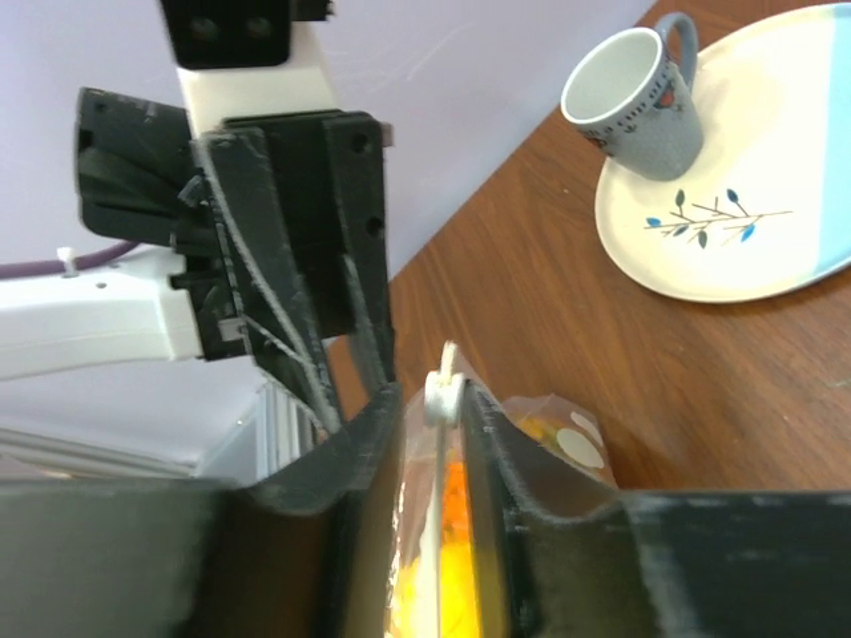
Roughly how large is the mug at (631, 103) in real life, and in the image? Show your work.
True span ≈ 8.8 cm
Endpoints: (627, 30), (635, 172)
Span in pixels = √((635 - 627)² + (172 - 30)²) = 142 px
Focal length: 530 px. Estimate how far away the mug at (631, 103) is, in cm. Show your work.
Distance = focal length · true span / span in pixels = 530 · 8.8 / 142 = 32.8 cm
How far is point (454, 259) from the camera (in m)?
0.534
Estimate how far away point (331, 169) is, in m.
0.200
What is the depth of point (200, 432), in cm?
78.3
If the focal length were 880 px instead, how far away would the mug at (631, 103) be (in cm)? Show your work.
Distance = focal length · true span / span in pixels = 880 · 8.8 / 142 = 54.5 cm
